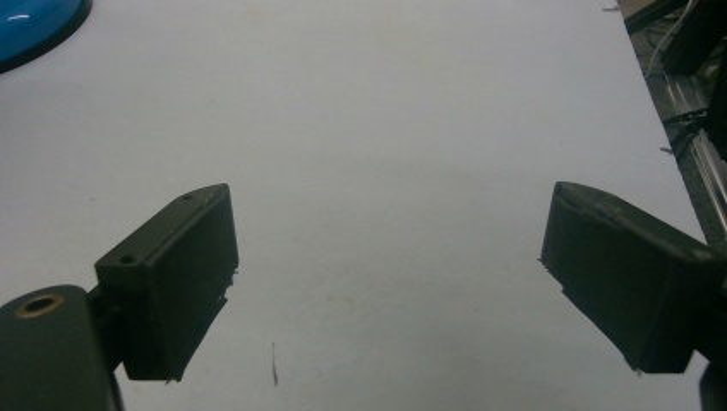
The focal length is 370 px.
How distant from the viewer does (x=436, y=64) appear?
0.23 m

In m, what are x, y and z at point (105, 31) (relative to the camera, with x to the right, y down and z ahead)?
(-0.195, -0.132, 0.280)

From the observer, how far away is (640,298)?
0.232ft

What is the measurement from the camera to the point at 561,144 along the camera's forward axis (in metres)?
0.18

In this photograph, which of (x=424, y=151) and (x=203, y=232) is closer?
(x=203, y=232)

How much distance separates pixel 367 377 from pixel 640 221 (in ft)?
0.32

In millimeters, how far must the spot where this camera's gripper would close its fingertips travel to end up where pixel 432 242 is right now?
52

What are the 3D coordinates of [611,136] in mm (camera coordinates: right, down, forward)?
(124, -35, 185)

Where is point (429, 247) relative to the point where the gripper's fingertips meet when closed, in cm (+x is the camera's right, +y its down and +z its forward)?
(1.9, 1.1, 4.5)

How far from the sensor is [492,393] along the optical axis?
126mm

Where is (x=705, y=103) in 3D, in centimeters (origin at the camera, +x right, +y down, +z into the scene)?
(105.4, -31.3, 113.9)

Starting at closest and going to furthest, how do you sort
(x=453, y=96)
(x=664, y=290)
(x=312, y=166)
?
1. (x=664, y=290)
2. (x=312, y=166)
3. (x=453, y=96)

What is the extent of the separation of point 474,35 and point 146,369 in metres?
0.25

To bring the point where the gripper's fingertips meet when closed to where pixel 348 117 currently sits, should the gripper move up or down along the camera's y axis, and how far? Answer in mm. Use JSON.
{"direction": "up", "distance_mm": 55}

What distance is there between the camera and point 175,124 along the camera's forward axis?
0.700 ft

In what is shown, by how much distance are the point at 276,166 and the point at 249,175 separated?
0.01 m

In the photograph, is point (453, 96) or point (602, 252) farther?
point (453, 96)

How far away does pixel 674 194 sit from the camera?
0.17 metres

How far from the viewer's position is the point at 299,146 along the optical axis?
19.6 cm

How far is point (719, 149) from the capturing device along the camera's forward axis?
1.02m

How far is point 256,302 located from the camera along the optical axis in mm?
150

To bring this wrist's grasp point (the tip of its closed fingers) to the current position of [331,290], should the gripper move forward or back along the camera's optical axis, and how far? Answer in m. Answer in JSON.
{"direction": "forward", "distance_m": 0.038}

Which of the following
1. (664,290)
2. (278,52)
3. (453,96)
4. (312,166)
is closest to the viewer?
(664,290)

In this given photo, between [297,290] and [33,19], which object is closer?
[297,290]

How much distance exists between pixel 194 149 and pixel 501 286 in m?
0.17

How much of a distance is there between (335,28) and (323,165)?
0.12 metres

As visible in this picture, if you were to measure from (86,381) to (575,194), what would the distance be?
0.10 m
